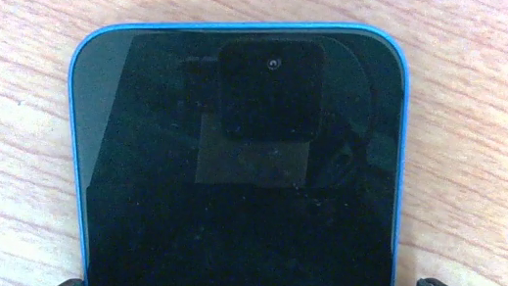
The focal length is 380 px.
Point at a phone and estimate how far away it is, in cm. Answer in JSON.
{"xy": [239, 147], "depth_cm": 8.4}
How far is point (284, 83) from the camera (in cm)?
8.2
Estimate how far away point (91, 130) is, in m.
0.084
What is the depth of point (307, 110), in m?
0.083
